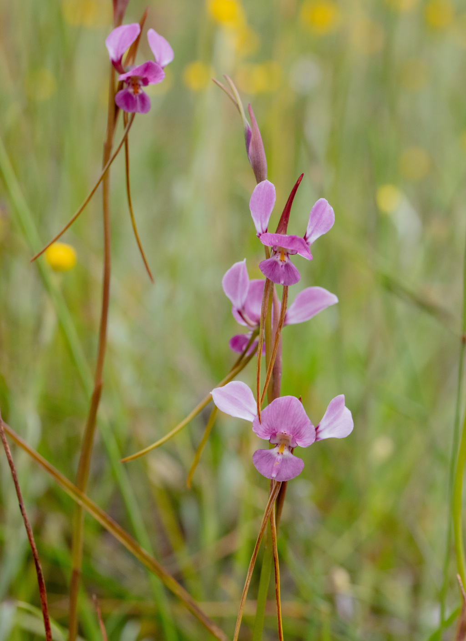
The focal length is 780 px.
Q: Give the depth of pixel column 232, row 286 relative to the camera.
A: 15.1 centimetres
Q: From where this photo was taken, how far away is pixel column 274, row 456?
A: 13.6 centimetres
Q: Please tell me the depth of the unopened flower bud at column 255, row 149 as seen from the camera.
A: 13.8 centimetres
Q: Tell me how far into the scene the orchid lateral sepal at column 90, row 193 sits, measured from the camera.
A: 14.8 centimetres
Q: Could you check if the pink petal at column 285, row 421 is closer to the camera than 30 centimetres? Reply YES or NO.
A: YES
Q: What's the range from the camera to the orchid bloom at column 282, row 427?
A: 13.5 centimetres
Q: Next, the distance between the pink petal at column 285, row 421 and the unopened flower bud at column 255, row 149.
A: 4.8 centimetres
